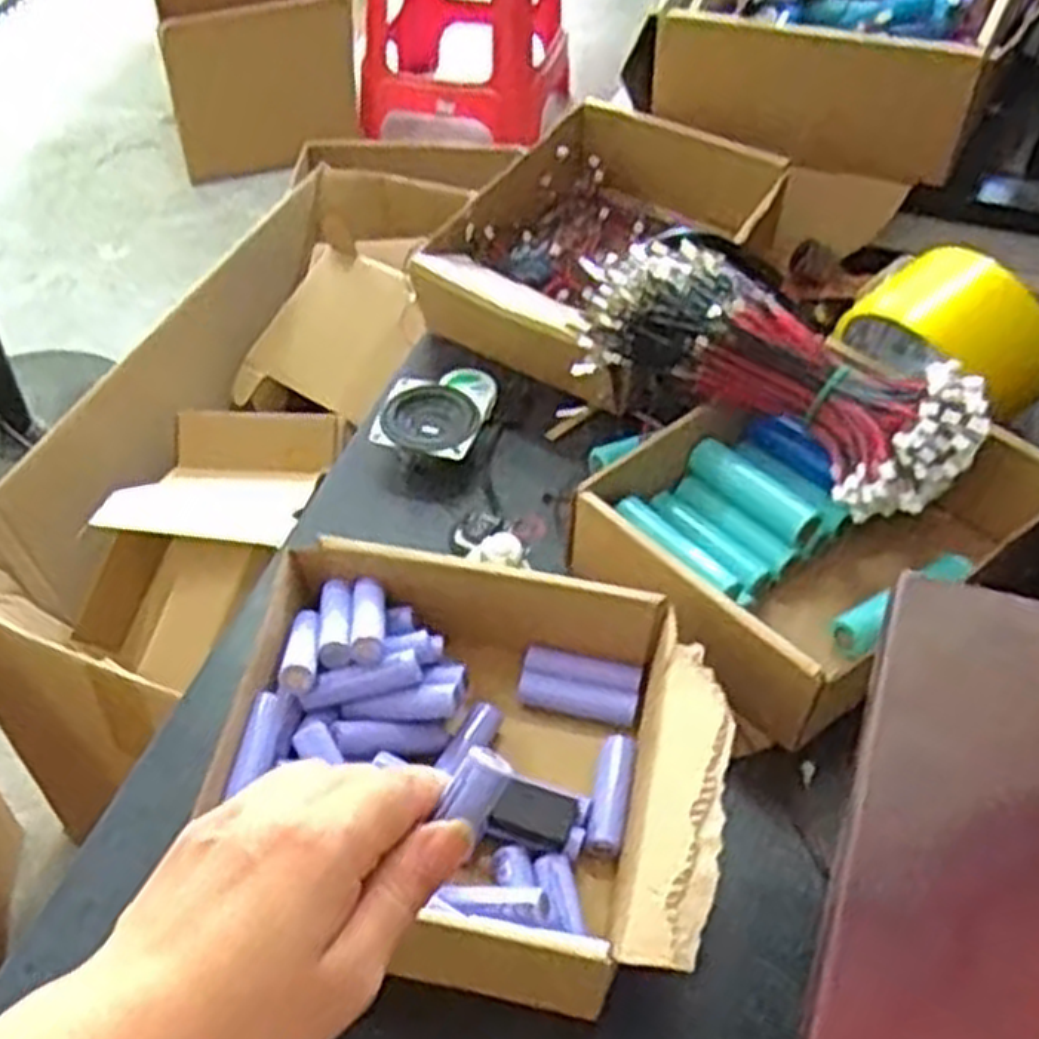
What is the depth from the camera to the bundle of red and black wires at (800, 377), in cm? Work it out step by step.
Edges: (586, 272), (979, 453)
Physical size parallel to the image plane ≈ 19.5 cm
Size in pixels = √((979 − 586)² + (453 − 272)²) = 433 px
Focal length ≈ 1110 px
Depth = focal length × physical size / size in pixels = 1110 × 19.5 / 433 = 50.0 cm
